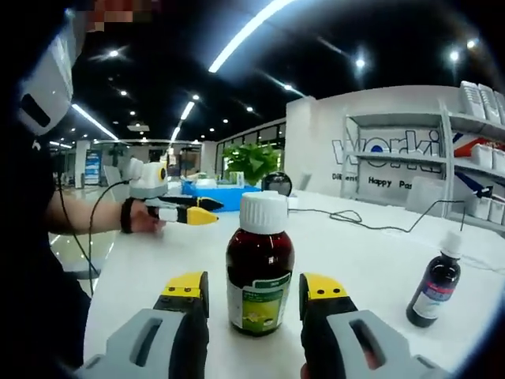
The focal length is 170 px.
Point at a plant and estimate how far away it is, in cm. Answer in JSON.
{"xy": [253, 159], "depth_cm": 80.2}
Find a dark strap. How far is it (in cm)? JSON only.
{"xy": [127, 205], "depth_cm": 24.6}
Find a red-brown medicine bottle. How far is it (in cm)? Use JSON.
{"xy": [260, 253], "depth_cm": 9.1}
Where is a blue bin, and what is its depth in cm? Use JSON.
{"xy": [230, 197], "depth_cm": 53.2}
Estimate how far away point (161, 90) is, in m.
2.81
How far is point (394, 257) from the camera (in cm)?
22.7
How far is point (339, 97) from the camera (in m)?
2.46
